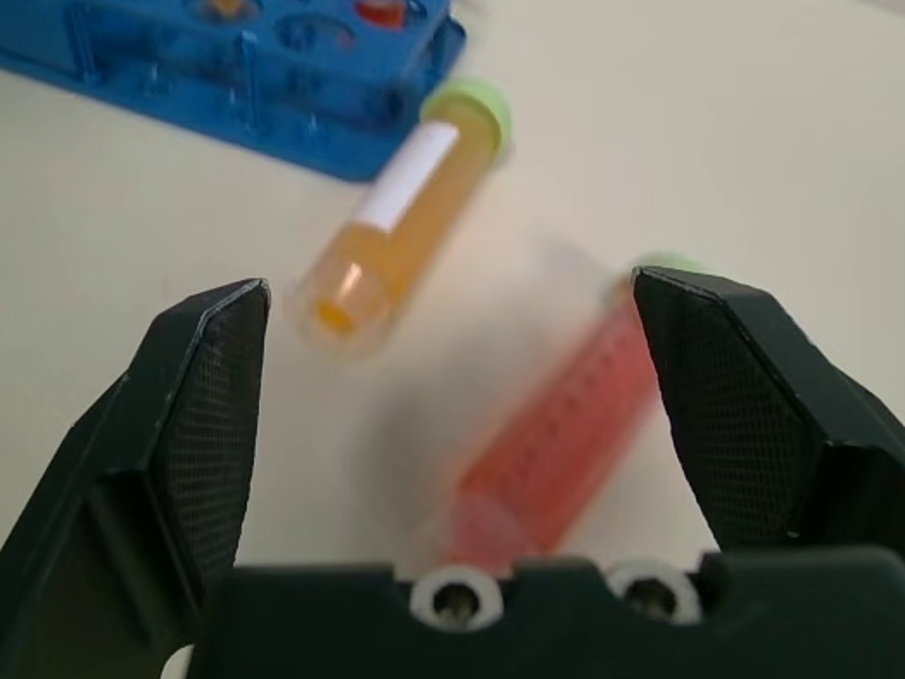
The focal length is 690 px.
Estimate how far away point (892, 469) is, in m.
0.059
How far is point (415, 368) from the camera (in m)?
0.196
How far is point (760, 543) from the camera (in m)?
0.071
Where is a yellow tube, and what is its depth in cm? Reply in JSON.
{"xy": [354, 292], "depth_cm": 19.5}
